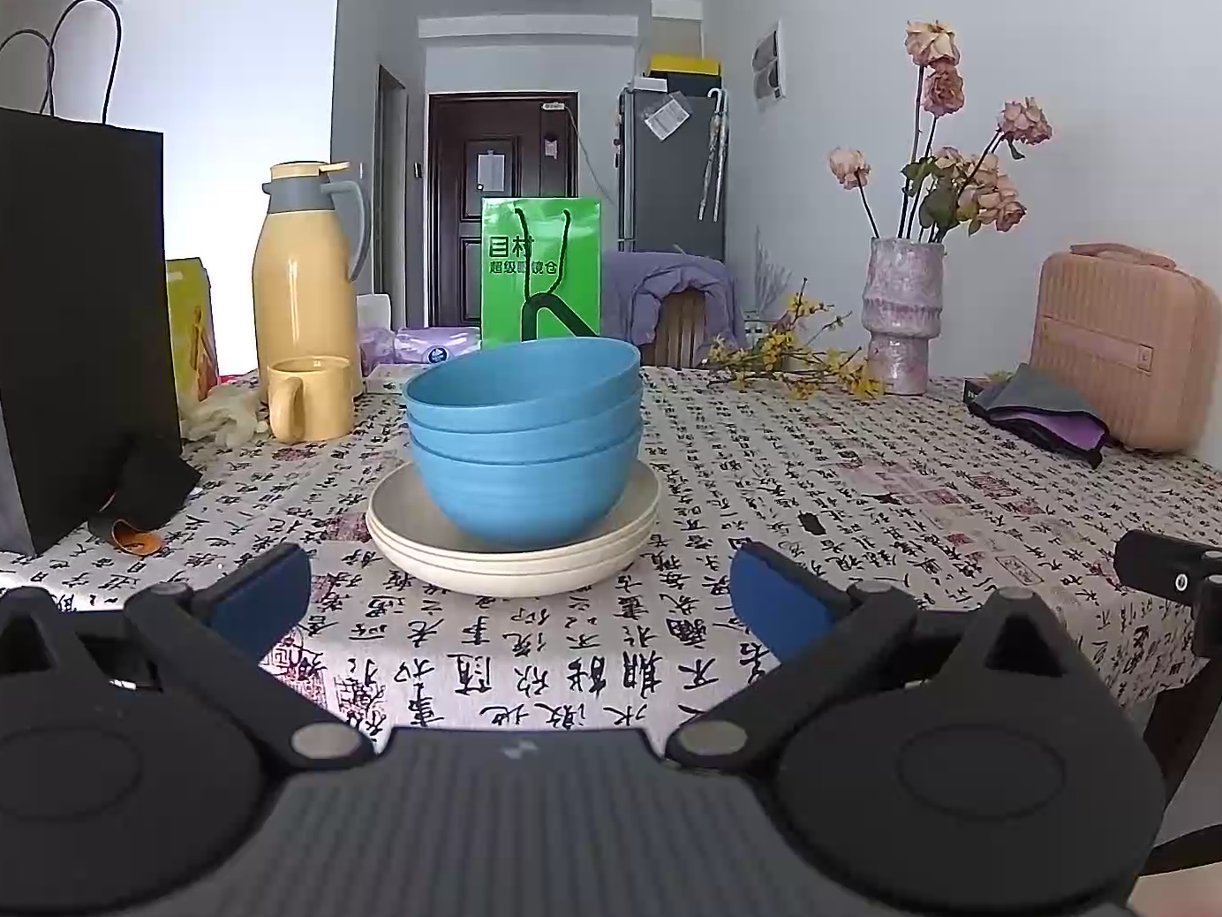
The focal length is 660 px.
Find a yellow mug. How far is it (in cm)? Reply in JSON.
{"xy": [310, 399], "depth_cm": 68.7}
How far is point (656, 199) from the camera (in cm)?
350.9
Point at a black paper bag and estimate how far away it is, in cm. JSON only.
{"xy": [41, 329], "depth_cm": 40.5}
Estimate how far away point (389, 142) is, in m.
4.36
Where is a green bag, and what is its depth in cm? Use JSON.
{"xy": [541, 280], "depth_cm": 96.7}
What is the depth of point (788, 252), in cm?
248.9
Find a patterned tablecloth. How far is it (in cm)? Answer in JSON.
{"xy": [835, 505], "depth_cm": 52.6}
